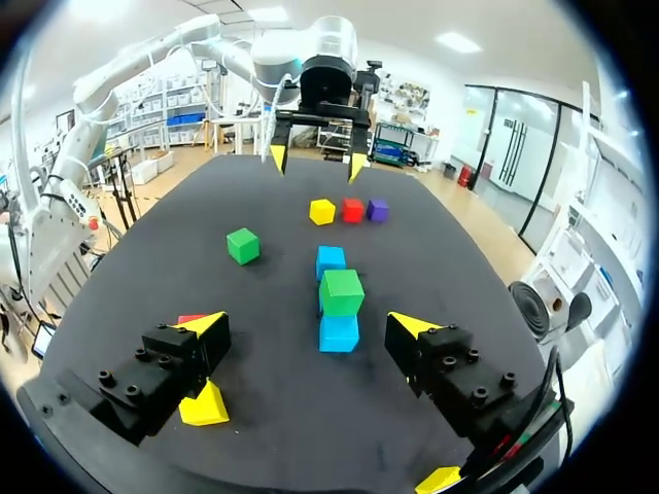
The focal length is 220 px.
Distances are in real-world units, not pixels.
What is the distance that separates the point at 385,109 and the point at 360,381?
4.582 m

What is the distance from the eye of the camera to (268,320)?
20.2cm

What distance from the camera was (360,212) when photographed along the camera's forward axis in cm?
36.9

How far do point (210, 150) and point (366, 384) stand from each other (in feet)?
13.746

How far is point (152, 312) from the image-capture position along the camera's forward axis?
0.583 feet

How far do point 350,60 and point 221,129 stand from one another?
4.007 metres

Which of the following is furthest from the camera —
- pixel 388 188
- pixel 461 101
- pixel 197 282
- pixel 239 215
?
pixel 461 101

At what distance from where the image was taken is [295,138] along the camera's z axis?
3795 millimetres

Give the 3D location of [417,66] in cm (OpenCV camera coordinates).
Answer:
(202.2, -348.2, 294.5)

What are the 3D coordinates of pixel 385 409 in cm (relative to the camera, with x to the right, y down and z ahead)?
(5.9, 14.3, 13.6)

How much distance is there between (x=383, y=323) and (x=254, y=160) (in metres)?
0.567

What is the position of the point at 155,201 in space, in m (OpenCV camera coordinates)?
(-1.734, -0.424, 1.867)

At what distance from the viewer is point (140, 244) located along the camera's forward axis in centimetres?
25.7

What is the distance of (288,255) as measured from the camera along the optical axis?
11.26 inches

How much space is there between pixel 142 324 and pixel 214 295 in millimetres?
93

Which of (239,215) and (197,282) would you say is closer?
(197,282)

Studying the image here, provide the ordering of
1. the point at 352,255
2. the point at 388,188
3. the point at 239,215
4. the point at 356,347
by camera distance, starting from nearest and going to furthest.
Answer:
the point at 356,347 < the point at 352,255 < the point at 239,215 < the point at 388,188

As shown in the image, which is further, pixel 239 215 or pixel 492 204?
pixel 492 204

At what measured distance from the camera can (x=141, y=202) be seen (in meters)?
1.824

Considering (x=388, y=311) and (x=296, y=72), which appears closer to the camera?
(x=388, y=311)

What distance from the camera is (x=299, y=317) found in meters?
0.210

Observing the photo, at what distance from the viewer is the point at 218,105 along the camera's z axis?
342.8 cm

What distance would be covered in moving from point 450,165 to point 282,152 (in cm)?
471.8
